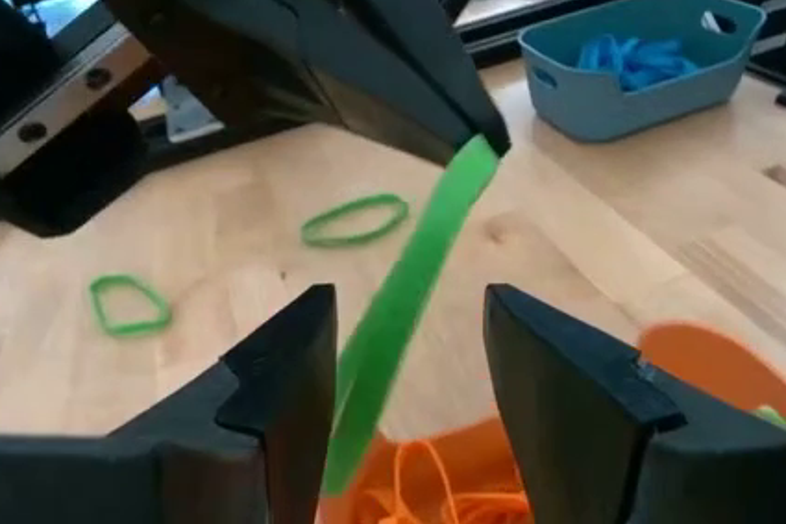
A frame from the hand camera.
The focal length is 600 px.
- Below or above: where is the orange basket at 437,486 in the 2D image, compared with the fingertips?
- Below
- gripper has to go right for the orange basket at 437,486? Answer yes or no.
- Yes
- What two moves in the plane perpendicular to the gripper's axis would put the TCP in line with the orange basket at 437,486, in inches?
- Right 0.6in / down 4.0in
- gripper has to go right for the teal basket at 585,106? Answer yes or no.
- Yes
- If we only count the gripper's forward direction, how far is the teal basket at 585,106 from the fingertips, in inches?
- 12.1in
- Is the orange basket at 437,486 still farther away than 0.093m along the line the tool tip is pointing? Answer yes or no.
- No
